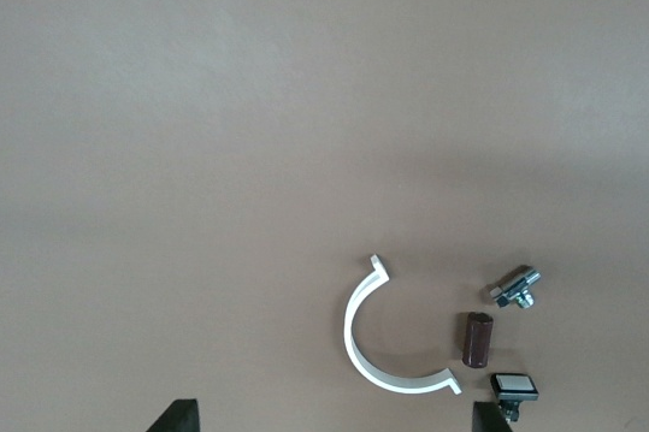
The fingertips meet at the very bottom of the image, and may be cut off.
To line the gripper up with the white curved clip at (x=364, y=366), it needs to move 9 mm right.
